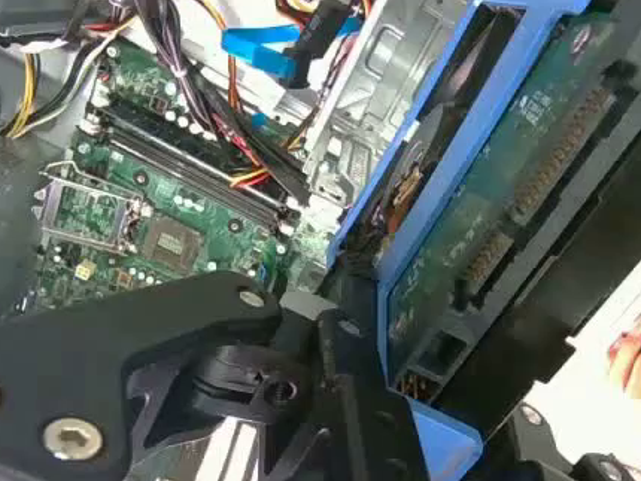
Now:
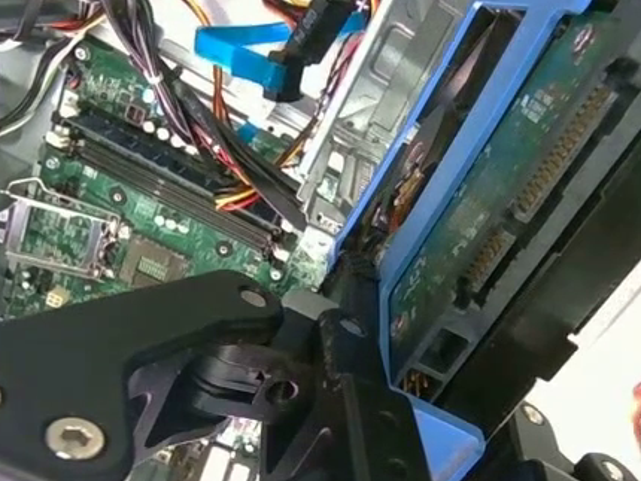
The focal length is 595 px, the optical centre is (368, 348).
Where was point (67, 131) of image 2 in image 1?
[98, 120]
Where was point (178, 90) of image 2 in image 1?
[199, 82]
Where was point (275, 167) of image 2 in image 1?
[282, 150]
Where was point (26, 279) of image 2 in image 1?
[57, 253]
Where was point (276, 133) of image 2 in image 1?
[282, 121]
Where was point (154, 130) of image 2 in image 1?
[175, 118]
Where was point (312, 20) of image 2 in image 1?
[317, 23]
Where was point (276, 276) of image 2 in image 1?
[281, 250]
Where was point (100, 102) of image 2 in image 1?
[127, 94]
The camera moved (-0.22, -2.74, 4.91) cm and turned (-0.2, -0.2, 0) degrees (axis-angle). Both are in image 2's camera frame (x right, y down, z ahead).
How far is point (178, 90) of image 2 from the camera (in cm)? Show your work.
In image 1: (199, 82)
Lens distortion: small
Corrected for the turn = (199, 82) rotated by (0.2, 0.2, 0) degrees = (201, 80)
Shift in x = 201 - 178 = 23 px
Pixels from centre = 201 - 368 = -167 px
Depth = (focal length · move right - pixels from centre · move ahead) / shift = (595 · (-0.22) - (-167) · 4.91) / 23 = (-130.9 - (-819.97)) / 23 = 689.07 / 23 = 30.0 cm
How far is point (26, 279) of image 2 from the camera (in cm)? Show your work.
In image 1: (57, 253)
Lens distortion: small
Corrected for the turn = (57, 253) rotated by (0.2, 0.2, 0) degrees = (59, 251)
Shift in x = 59 - 26 = 33 px
Pixels from centre = 59 - 368 = -309 px
Depth = (focal length · move right - pixels from centre · move ahead) / shift = (595 · (-0.22) - (-309) · 4.91) / 33 = (-130.9 - (-1517.19)) / 33 = 1386.29 / 33 = 42.0 cm
